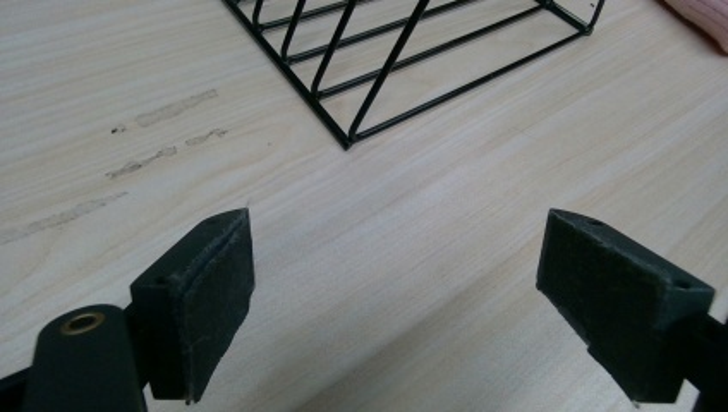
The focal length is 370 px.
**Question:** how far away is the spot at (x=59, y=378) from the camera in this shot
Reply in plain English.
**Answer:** The z-distance from the camera to the spot at (x=59, y=378) is 0.050 metres.

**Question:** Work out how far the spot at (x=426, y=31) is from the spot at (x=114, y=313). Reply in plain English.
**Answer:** The spot at (x=426, y=31) and the spot at (x=114, y=313) are 0.225 metres apart.

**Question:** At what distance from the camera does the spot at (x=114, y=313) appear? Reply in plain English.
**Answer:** Seen from the camera, the spot at (x=114, y=313) lies at a depth of 0.062 metres.

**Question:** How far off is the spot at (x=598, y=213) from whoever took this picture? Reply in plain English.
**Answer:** The spot at (x=598, y=213) appears at a camera distance of 0.171 metres.

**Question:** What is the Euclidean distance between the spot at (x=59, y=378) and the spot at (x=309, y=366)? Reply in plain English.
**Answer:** In the real scene, the spot at (x=59, y=378) and the spot at (x=309, y=366) are separated by 0.088 metres, point to point.

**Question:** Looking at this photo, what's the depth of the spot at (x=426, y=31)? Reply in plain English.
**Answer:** The camera is separated from the spot at (x=426, y=31) by 0.230 metres.

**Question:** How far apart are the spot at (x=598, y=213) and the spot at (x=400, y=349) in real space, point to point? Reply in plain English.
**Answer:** The distance separating the spot at (x=598, y=213) and the spot at (x=400, y=349) is roughly 0.113 metres.

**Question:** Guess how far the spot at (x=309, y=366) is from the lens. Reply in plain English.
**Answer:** The z-distance from the camera to the spot at (x=309, y=366) is 0.129 metres.

